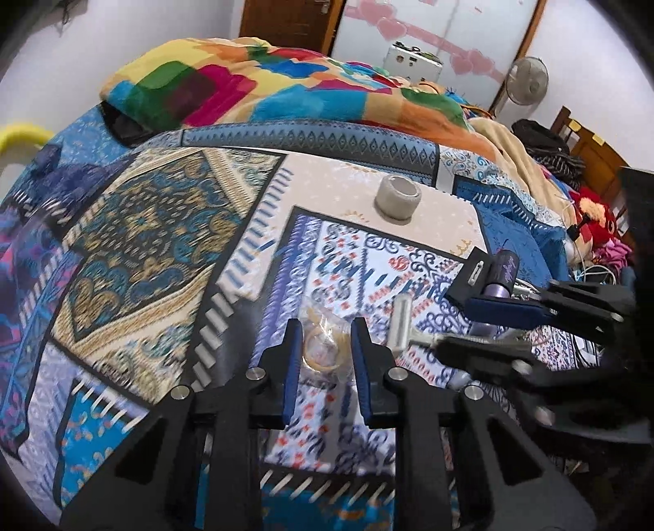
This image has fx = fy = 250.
**Question:** which of the grey tape roll seen at <399, 197> and the colourful blanket seen at <262, 82> does the camera see from farther away
**Answer:** the colourful blanket

**Question:** Please report how much more distance separates the camera from the spot at <132, 170> than from the spot at <128, 211>.
**Answer:** 3.3 cm

**Question:** does the spot at <189, 86> exceed 70 cm in distance from the camera
Write 1 for yes and 0 for no.
**Answer:** 0

**Question:** How much distance separates the camera from the spot at <123, 306>?
**Answer:** 11.7 cm

**Question:** Determine whether the spot at <228, 374> is positioned at a distance of less than 20 cm from the camera. Write 1 for yes and 0 for no.
**Answer:** 1

**Question:** Give the depth of the spot at <449, 133> relative to the camera.
**Answer:** 32.3 cm

**Question:** How far away from the viewer does the spot at <388, 88> sit?
**Answer:** 36.2 cm

